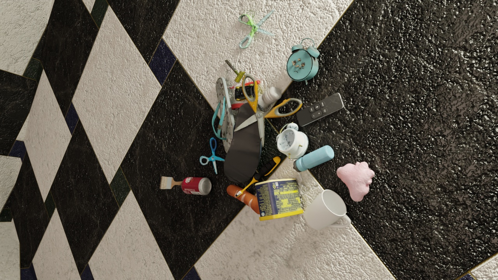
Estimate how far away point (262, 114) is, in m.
1.058
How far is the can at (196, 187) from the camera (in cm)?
132.1
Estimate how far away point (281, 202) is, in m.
0.987
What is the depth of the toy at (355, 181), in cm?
91.0
